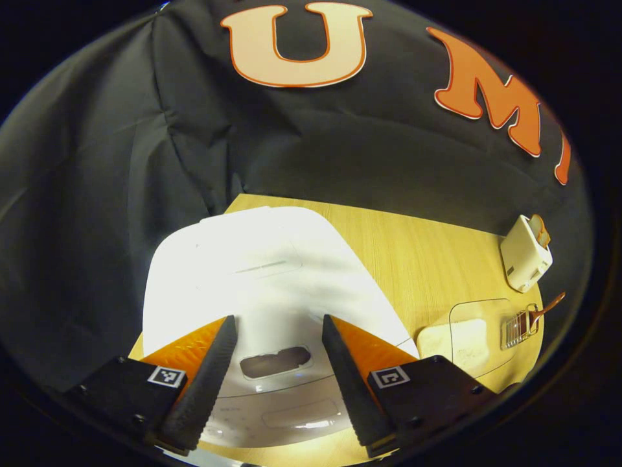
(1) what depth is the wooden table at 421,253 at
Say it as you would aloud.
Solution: four hundred thirty-seven millimetres
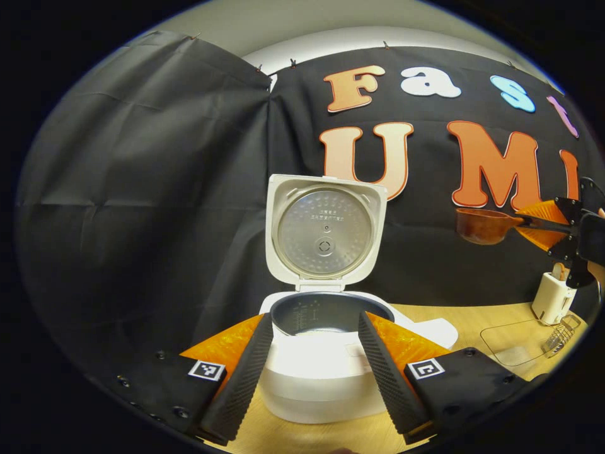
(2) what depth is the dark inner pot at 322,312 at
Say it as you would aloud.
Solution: three hundred ninety-three millimetres
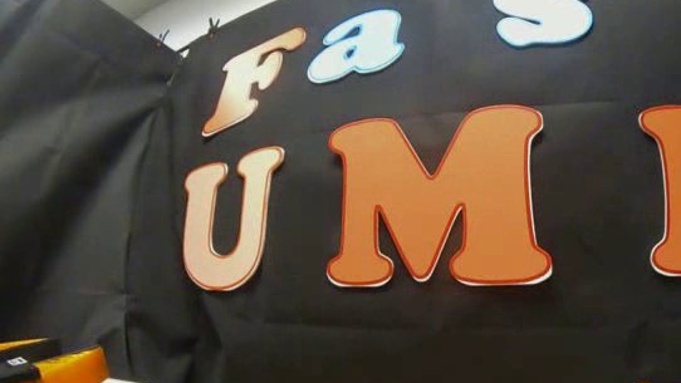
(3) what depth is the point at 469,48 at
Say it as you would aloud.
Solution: six hundred ninety-one millimetres
